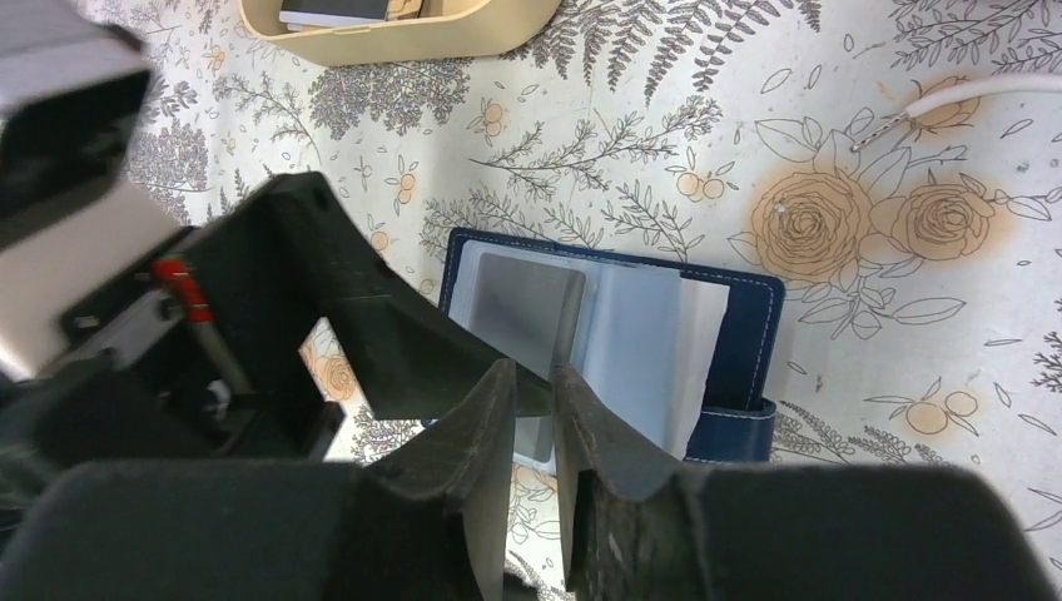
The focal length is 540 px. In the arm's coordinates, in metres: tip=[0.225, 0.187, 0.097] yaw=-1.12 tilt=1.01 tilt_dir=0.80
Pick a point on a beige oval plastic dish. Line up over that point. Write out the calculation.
Beige oval plastic dish: pixel (462, 28)
Spot straight below the gripper: (616, 361)
Error right in the picture ≈ -0.064 m
Error up in the picture ≈ 0.142 m
Picture right, in the arm's axes = (cos(yaw), sin(yaw)) = (cos(-1.12), sin(-1.12)) = (0.436, -0.900)
Picture up, in the arm's axes = (-sin(yaw), cos(yaw)) = (0.900, 0.436)
Move = error right × picture right + error up × picture up = -0.064 × (0.436, -0.900) + 0.142 × (0.900, 0.436) = (0.100, 0.120) m
Goal = tip + move = (0.225, 0.187) + (0.100, 0.120) = (0.325, 0.307) m
Length of the move = √(0.100² + 0.120²) = 0.156 m
Lined up before the move (within 0.02 m)? 0.156 ≥ 0.02, so no
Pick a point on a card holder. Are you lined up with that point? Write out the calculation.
Card holder: pixel (732, 422)
Spot straight below the gripper: (616, 361)
Error right in the picture ≈ 0.041 m
Error up in the picture ≈ -0.020 m
Picture right, in the arm's axes = (cos(yaw), sin(yaw)) = (cos(-1.12), sin(-1.12)) = (0.436, -0.900)
Picture up, in the arm's axes = (-sin(yaw), cos(yaw)) = (0.900, 0.436)
Move = error right × picture right + error up × picture up = 0.041 × (0.436, -0.900) + (-0.020) × (0.900, 0.436) = (0.000, -0.046) m
Goal = tip + move = (0.225, 0.187) + (0.000, -0.046) = (0.225, 0.141) m
Length of the move = √(0.000² + (-0.046)²) = 0.046 m
Lined up (within 0.02 m)? 0.046 ≥ 0.02, so no
